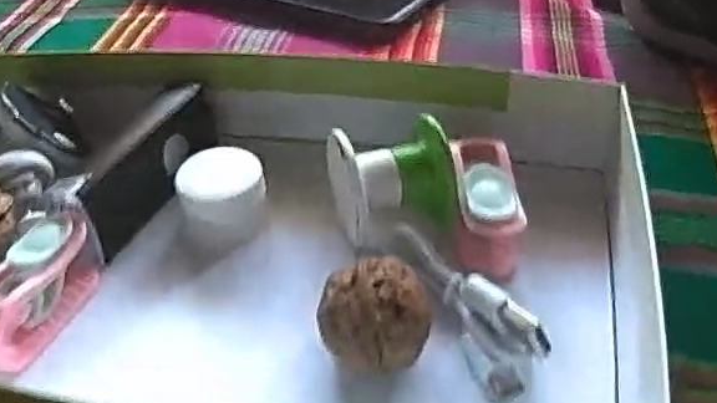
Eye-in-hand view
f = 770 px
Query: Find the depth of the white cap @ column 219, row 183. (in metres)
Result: 0.22 m or so.
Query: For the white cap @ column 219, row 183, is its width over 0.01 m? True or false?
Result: True
